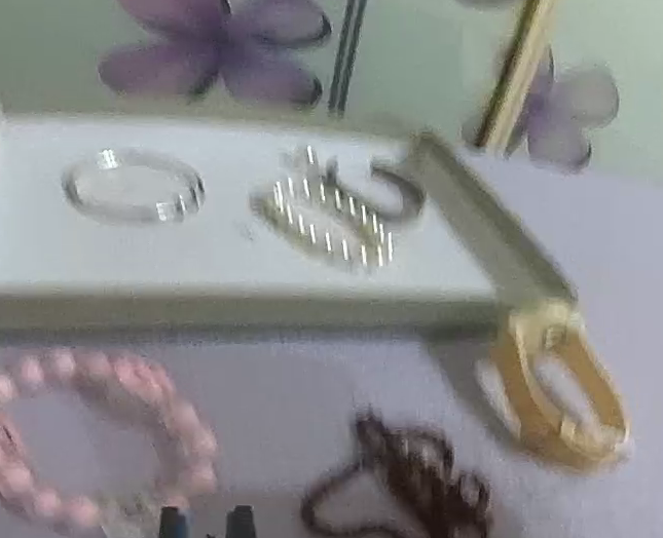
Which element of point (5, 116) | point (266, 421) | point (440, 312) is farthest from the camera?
point (5, 116)

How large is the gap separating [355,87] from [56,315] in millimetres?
684

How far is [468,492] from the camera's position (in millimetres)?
225

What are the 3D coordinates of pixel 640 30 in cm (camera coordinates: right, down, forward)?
(55.4, -43.1, 95.9)

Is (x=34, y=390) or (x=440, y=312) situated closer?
(x=34, y=390)

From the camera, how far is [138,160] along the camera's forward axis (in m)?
0.35

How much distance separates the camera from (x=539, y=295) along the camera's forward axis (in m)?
0.34

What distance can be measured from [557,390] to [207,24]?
60.3 cm

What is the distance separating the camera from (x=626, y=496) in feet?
0.84

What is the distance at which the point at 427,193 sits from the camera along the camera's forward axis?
428 mm

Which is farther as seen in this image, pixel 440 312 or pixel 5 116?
pixel 5 116

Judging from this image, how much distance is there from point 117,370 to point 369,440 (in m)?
0.10

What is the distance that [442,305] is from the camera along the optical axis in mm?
288

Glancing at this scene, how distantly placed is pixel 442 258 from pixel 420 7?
0.55m

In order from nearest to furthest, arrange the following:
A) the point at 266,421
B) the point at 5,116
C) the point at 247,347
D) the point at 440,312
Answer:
the point at 266,421 < the point at 247,347 < the point at 440,312 < the point at 5,116

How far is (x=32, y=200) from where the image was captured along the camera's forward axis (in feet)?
0.98

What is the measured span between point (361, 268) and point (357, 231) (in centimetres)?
3.5

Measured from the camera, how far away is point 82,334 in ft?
0.77

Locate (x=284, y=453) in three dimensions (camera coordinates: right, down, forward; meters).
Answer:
(-0.016, 0.066, 0.220)

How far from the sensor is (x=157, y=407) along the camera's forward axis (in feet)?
0.69

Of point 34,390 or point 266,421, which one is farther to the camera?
point 266,421

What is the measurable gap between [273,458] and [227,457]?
17mm

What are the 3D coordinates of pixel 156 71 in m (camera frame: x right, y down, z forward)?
(-0.203, -0.248, 0.729)
